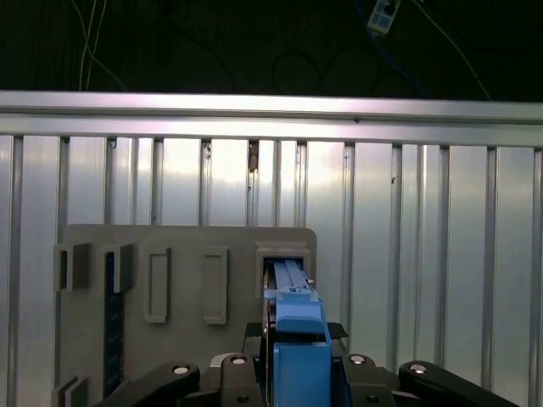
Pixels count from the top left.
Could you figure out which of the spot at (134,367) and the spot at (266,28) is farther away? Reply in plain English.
Probably the spot at (266,28).
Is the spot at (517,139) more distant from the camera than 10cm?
yes
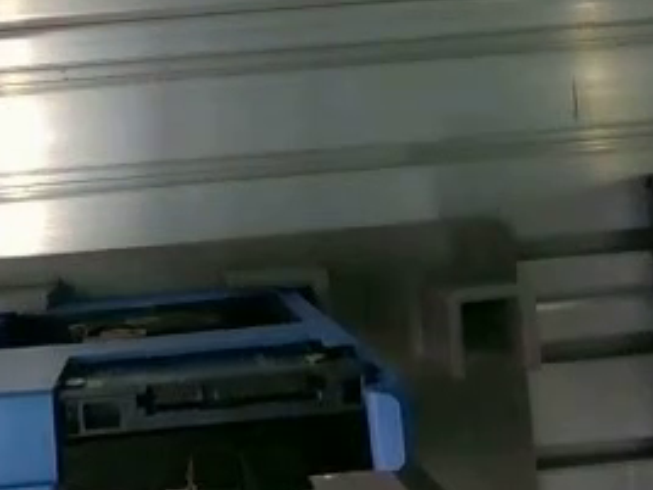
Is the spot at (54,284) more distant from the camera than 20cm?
yes
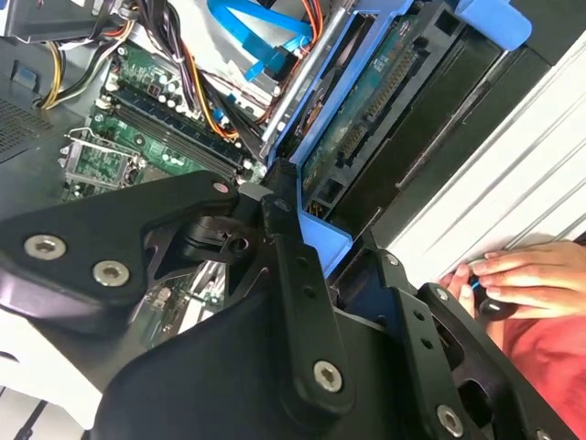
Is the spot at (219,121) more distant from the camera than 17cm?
yes
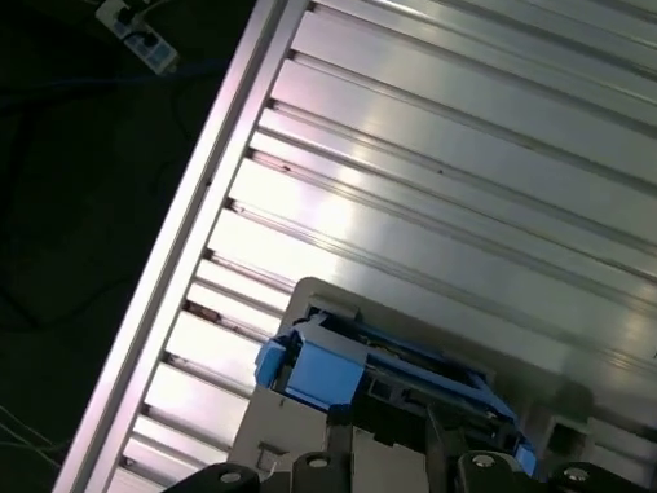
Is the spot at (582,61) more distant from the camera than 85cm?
no
